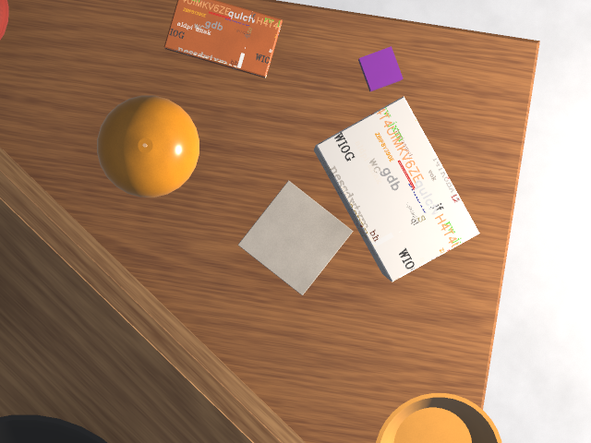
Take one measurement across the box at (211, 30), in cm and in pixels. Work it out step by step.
Real size ≈ 7.6 cm
Opposite edges: (172, 19), (273, 48)
Size in the image = √((273 - 172)² + (48 - 19)²) = 105 px
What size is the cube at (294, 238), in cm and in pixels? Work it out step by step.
Real size ≈ 5.7 cm
Opposite edges: (270, 270), (320, 206)
Size in the image = √((320 - 270)² + (270 - 206)²) = 81 px
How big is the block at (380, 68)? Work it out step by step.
Real size ≈ 2.4 cm
Opposite edges: (364, 75), (396, 63)
Size in the image = √((396 - 364)² + (75 - 63)²) = 34 px
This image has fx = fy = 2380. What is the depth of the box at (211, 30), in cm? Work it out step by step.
Depth = focal length · real size / size in the image = 2380 · 7.6 / 105 = 172.3 cm
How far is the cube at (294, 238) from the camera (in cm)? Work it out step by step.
Depth = focal length · real size / size in the image = 2380 · 5.7 / 81 = 167.5 cm
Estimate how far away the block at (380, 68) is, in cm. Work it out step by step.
Depth = focal length · real size / size in the image = 2380 · 2.4 / 34 = 168.0 cm
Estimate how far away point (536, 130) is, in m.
2.470
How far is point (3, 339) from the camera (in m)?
1.411
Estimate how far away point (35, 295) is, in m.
1.411
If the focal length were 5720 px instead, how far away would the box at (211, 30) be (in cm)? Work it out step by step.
Depth = focal length · real size / size in the image = 5720 · 7.6 / 105 = 414.0 cm
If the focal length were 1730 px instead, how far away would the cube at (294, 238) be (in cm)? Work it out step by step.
Depth = focal length · real size / size in the image = 1730 · 5.7 / 81 = 121.7 cm
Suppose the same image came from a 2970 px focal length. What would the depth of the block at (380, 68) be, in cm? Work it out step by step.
Depth = focal length · real size / size in the image = 2970 · 2.4 / 34 = 209.6 cm
